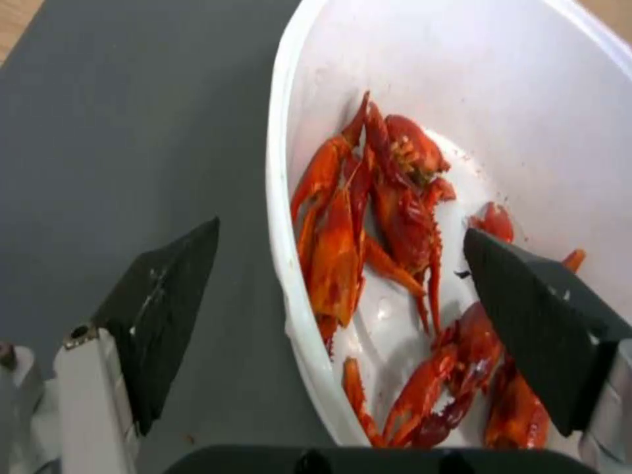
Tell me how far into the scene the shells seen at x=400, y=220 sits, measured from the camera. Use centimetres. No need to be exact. 19 centimetres
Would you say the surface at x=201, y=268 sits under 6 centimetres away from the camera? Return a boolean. false
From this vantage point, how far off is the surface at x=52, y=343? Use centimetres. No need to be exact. 15 centimetres
